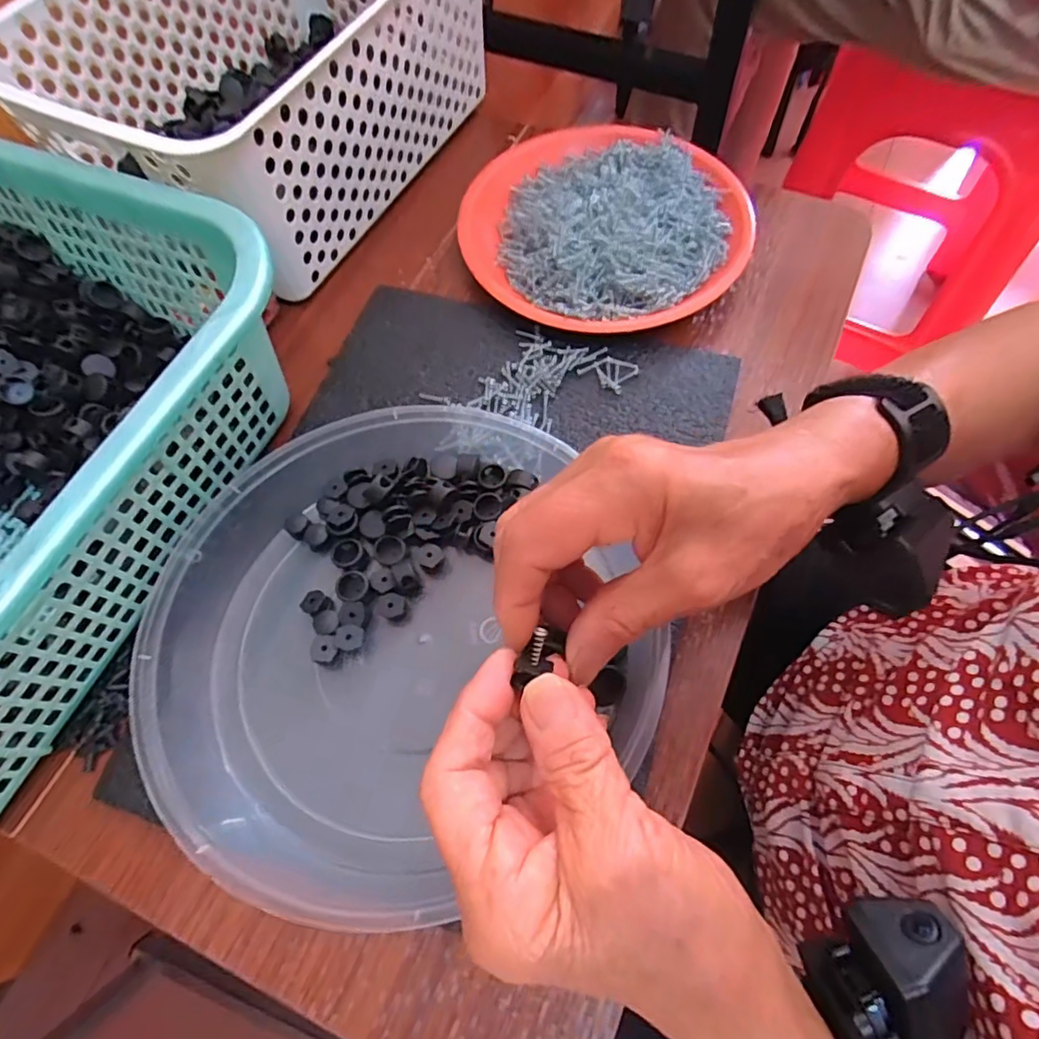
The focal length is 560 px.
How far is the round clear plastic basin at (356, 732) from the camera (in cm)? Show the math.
Edge pixels: (404, 406), (276, 917)
Real span ≈ 25.6 cm
Span in the image = √((404 − 276)² + (917 − 406)²) = 527 px
Depth = focal length × real span / span in the image = 560 × 25.6 / 527 = 27.2 cm
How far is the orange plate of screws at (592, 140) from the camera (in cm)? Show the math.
Edge pixels: (456, 230), (757, 230)
Real span ≈ 20.4 cm
Span in the image = 757 − 456 = 301 px
Depth = focal length × real span / span in the image = 560 × 20.4 / 301 = 38.0 cm
